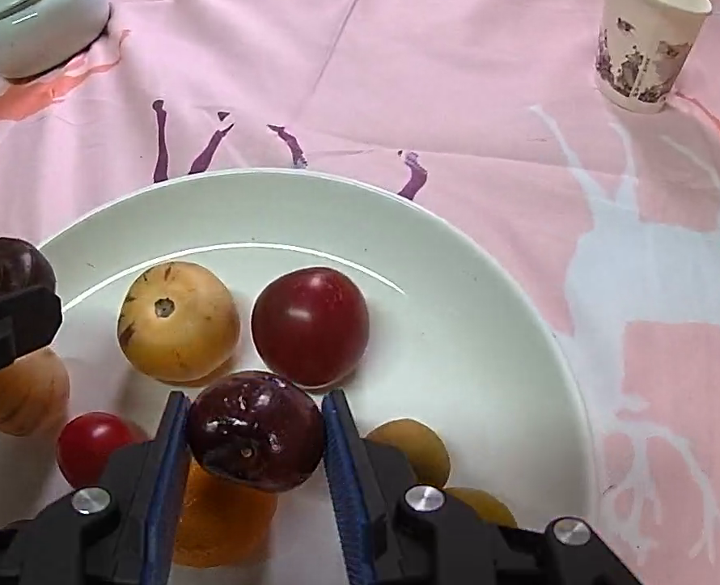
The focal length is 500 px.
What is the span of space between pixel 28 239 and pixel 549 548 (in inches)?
11.27

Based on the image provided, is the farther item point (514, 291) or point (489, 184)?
point (489, 184)

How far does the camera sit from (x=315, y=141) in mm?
267

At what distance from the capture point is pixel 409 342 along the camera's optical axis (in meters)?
0.184

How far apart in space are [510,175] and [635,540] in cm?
17.8

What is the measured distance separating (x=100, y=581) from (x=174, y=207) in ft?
0.573

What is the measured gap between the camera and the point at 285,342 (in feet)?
0.530

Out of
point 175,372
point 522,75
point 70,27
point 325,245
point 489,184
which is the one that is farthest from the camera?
point 70,27

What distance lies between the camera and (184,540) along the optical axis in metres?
0.125

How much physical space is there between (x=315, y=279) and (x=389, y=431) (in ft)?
0.179

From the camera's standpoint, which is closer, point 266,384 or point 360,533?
point 360,533

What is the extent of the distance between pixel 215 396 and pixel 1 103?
16.57 inches

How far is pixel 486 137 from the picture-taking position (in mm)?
260

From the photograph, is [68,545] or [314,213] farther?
[314,213]

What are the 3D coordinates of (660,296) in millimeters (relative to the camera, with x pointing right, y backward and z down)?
(137, -195, 3)

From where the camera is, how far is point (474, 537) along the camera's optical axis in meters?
0.071

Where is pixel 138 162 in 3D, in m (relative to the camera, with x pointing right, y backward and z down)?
(-0.129, -0.267, -0.078)

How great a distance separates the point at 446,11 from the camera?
337 millimetres

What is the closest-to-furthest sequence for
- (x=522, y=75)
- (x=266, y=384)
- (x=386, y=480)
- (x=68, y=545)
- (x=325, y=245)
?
(x=68, y=545), (x=386, y=480), (x=266, y=384), (x=325, y=245), (x=522, y=75)

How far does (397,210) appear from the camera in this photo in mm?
191

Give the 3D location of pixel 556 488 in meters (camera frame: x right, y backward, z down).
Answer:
(0.063, -0.138, 0.059)

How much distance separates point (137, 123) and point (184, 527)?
0.259 metres

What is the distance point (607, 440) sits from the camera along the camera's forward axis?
6.50 inches
